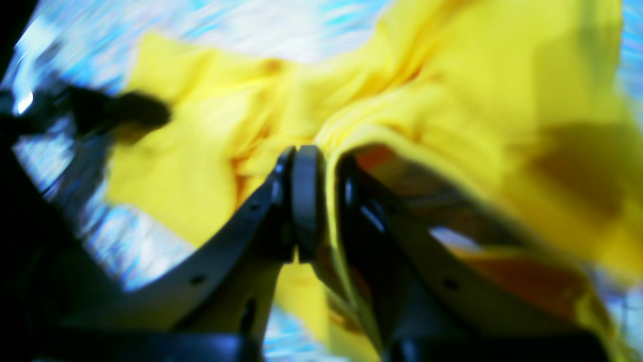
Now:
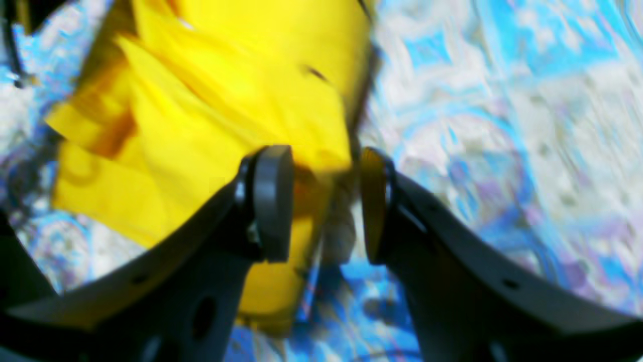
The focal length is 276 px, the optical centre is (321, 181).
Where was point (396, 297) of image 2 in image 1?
hidden
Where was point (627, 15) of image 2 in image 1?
out of view
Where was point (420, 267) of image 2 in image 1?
on the gripper
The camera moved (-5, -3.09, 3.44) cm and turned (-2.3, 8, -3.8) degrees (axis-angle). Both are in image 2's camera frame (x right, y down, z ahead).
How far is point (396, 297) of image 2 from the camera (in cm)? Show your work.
In image 1: hidden, so can't triangulate
Depth: about 18.5 cm
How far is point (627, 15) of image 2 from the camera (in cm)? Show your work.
In image 1: out of view, so can't triangulate
Depth: about 17.2 cm
